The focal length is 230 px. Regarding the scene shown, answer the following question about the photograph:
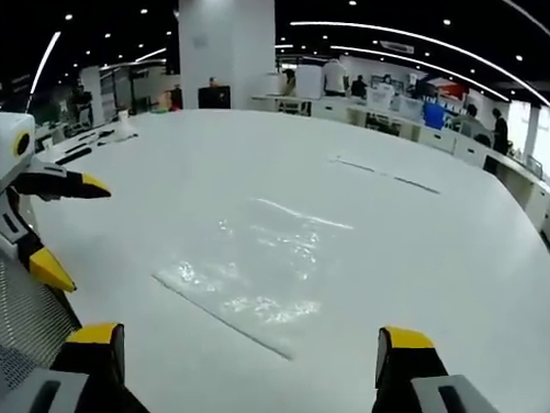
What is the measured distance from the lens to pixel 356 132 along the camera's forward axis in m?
0.920

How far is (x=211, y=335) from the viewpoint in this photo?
169mm

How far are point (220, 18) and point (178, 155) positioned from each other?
2567 millimetres

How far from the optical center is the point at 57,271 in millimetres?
121

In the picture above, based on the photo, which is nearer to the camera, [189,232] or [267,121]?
[189,232]

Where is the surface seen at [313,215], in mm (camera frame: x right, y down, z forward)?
(57, 14, 340)

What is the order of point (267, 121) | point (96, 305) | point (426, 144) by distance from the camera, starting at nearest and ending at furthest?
point (96, 305)
point (267, 121)
point (426, 144)

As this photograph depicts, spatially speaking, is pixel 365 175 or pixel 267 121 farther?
pixel 267 121

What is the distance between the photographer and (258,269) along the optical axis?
242 millimetres

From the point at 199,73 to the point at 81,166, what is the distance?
2500mm

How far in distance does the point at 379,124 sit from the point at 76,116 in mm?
5778

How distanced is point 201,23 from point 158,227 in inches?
119.06

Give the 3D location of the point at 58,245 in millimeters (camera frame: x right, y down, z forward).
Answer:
(-318, 55, 229)

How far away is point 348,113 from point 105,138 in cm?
215.2

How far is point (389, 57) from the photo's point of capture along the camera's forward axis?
14.444 feet

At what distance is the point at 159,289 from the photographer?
0.666 feet

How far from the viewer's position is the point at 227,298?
206 mm

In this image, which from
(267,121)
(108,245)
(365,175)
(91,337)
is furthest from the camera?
(267,121)

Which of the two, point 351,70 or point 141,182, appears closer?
point 141,182

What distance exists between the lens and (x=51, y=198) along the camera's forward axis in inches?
7.01

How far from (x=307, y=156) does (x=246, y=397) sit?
52.6cm

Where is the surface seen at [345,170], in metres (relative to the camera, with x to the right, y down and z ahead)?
(0.161, -0.081, 0.509)

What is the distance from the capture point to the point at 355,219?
0.339 m
